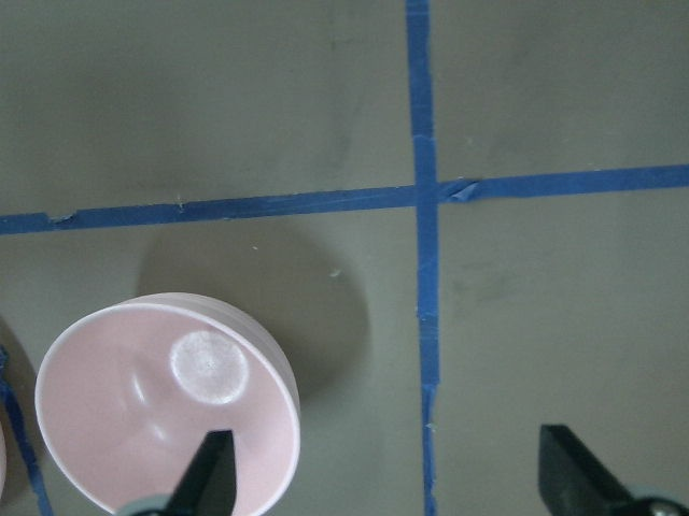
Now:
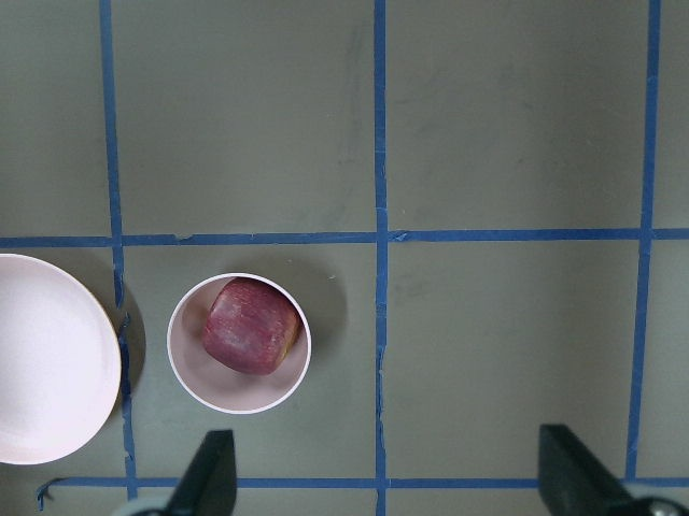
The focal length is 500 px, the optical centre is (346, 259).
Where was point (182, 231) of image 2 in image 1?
[59, 206]
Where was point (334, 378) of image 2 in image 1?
[352, 436]
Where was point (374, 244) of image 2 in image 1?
[411, 209]
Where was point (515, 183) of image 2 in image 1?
out of view
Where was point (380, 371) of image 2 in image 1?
[431, 424]
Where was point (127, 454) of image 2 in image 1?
out of view
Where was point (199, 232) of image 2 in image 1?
[86, 206]
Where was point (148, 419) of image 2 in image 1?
[69, 496]
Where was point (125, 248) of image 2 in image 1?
out of view
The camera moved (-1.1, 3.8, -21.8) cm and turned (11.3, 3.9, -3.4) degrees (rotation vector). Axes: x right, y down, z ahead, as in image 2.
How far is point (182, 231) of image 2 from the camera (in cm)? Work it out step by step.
Same point in image 1: (59, 206)
Lens distortion: small
Corrected for the turn = (59, 206) rotated by (-11.3, -3.9, 3.4) degrees = (14, 286)
Disparity in x = 14 − 182 = -168 px
Pixels from centre = 14 − 346 = -332 px
Depth = (focal length × move right − pixels from centre × move ahead) ÷ disparity = (500 × (-1.1) − (-332) × (-21.8)) ÷ (-168) = (-550 − 7237.6) ÷ (-168) = -7787.6 ÷ (-168) = 46.4 cm
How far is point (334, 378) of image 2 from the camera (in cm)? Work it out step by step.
Same point in image 1: (352, 436)
Lens distortion: small
Corrected for the turn = (352, 436) rotated by (-11.3, -3.9, 3.4) degrees = (302, 557)
Disparity in y = 557 − 378 = 179 px
Pixels from centre = 557 − 259 = 298 px
Depth = (focal length × move down − pixels from centre × move ahead) ÷ disparity = (500 × 3.8 − 298 × (-21.8)) ÷ 179 = (1900 − (-6496.4)) ÷ 179 = 8396.4 ÷ 179 = 46.9 cm
